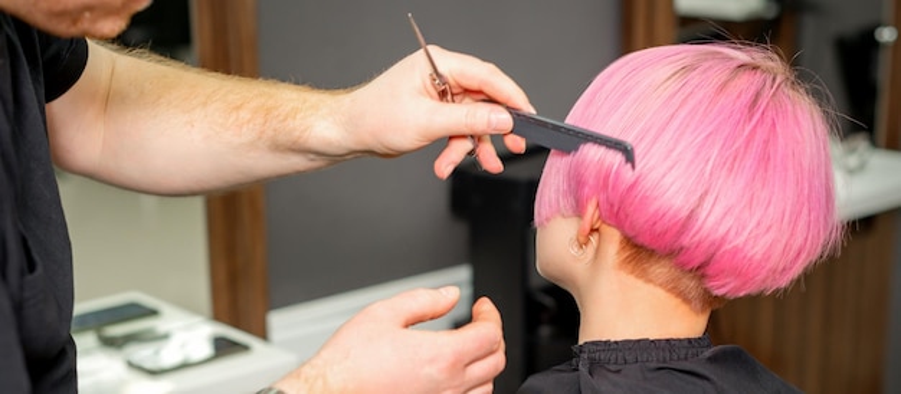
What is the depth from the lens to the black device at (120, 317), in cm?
220.1
